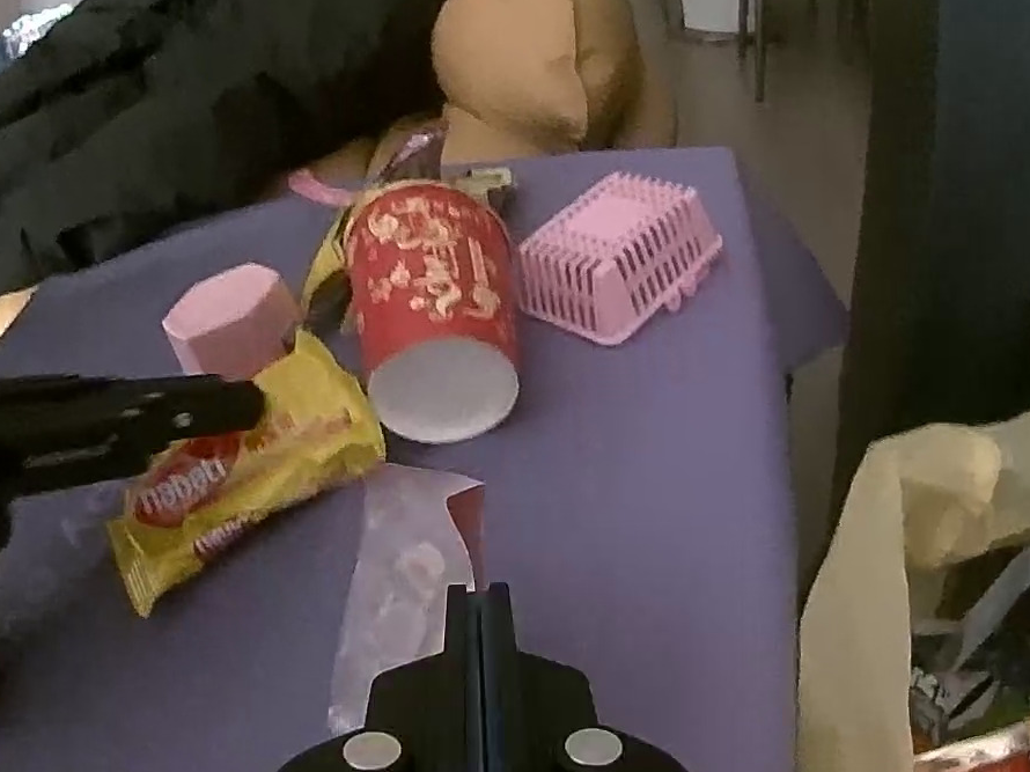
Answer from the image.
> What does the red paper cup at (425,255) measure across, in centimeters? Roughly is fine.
Approx. 5 cm
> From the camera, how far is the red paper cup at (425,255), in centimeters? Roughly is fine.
Approx. 24 cm
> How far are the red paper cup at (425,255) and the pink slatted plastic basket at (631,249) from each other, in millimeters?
Approx. 81 mm
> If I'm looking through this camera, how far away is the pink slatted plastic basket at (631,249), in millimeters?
Approx. 266 mm
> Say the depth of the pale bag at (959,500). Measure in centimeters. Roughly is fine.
Approx. 19 cm
